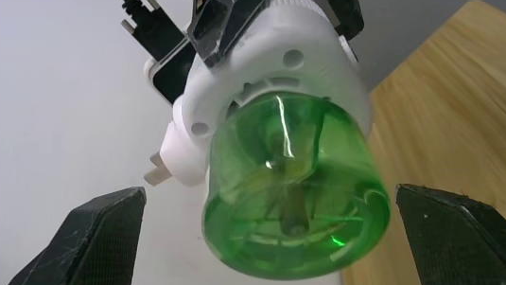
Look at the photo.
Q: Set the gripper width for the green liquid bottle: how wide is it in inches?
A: 1.8 inches
